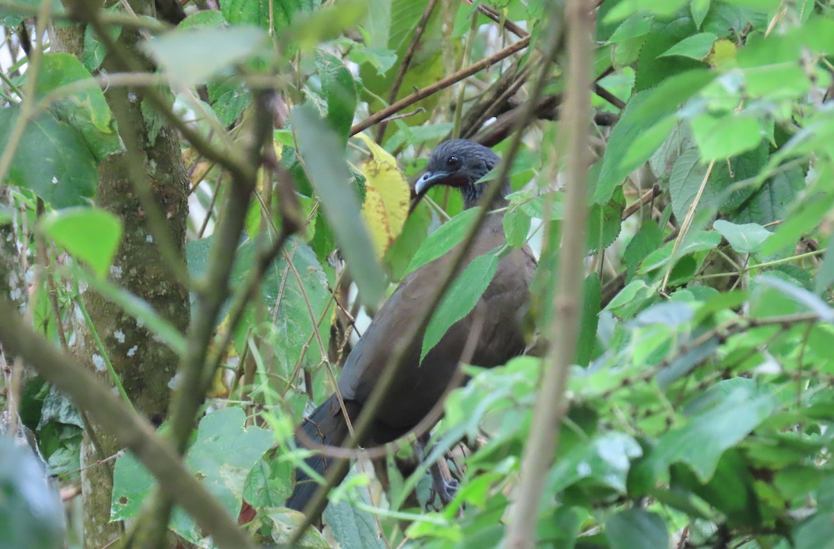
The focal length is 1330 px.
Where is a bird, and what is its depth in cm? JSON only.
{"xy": [413, 307], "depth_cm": 122.4}
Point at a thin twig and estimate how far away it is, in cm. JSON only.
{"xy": [438, 85], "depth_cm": 106.0}
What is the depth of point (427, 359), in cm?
121.9
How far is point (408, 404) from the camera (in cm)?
123.6
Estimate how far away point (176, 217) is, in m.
0.880
